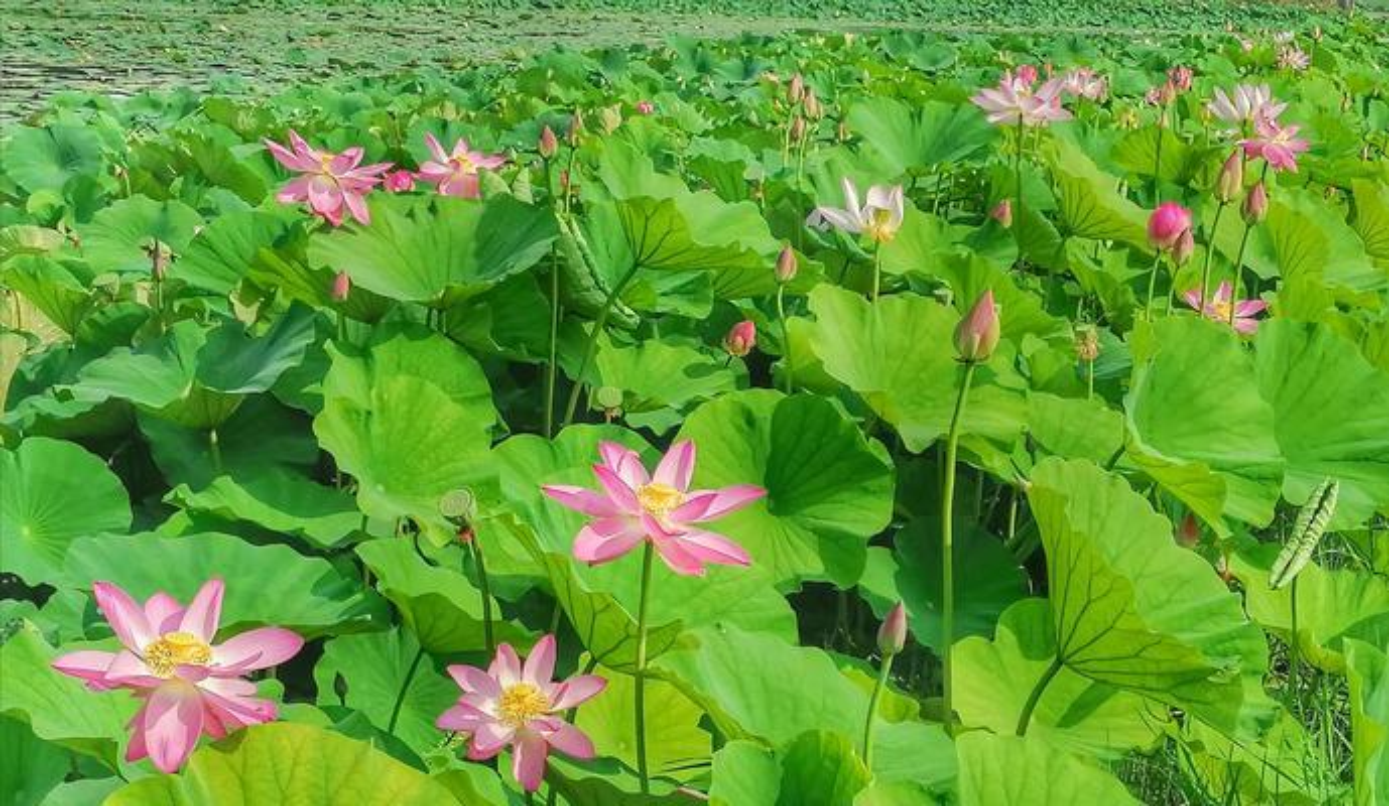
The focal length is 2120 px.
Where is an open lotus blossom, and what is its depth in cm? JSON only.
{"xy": [180, 669], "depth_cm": 175.3}
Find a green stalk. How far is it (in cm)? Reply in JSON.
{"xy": [950, 551], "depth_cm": 236.5}
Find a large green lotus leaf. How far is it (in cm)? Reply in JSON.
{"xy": [240, 571], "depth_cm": 220.8}
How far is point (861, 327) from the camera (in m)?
2.792
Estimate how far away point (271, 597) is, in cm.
219.4
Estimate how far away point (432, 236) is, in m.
2.916
